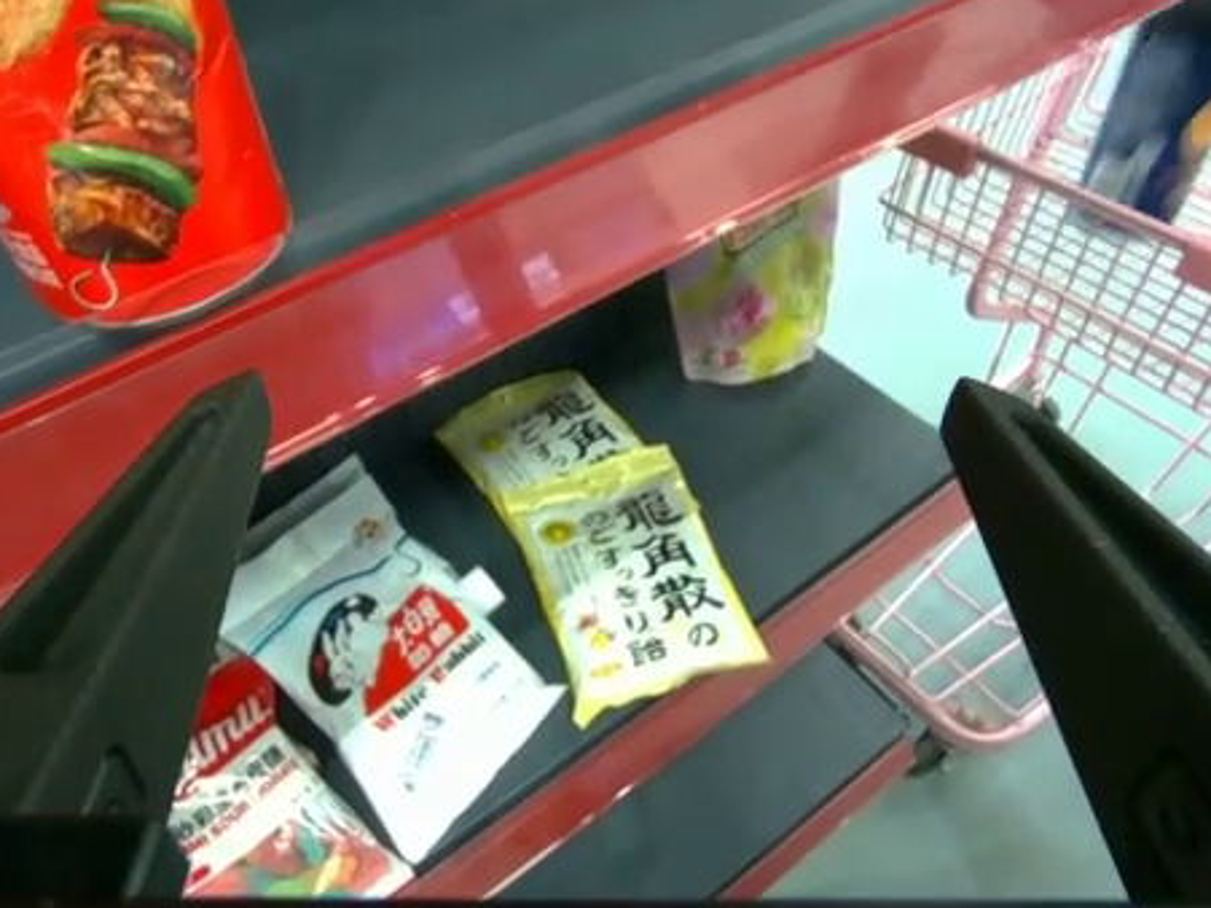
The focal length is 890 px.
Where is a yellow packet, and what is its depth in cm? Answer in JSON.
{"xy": [635, 586], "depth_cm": 60.9}
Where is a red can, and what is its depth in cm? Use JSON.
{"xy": [55, 49], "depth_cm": 16.4}
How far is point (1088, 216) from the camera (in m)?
0.59
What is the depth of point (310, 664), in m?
0.56
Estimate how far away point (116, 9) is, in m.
0.17
